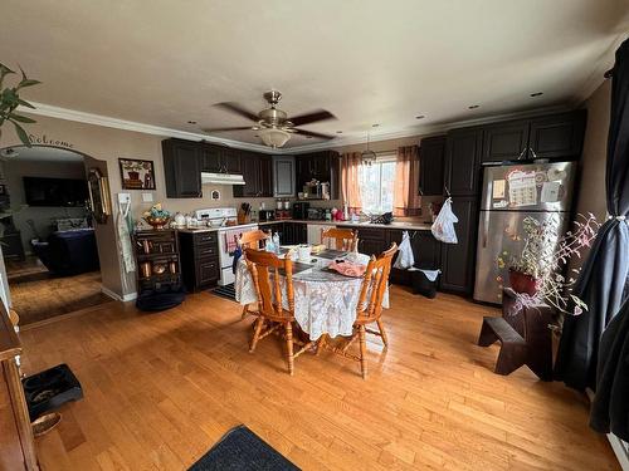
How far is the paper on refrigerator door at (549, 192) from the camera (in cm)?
281.0
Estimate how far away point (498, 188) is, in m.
3.078
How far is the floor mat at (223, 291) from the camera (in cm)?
392.8
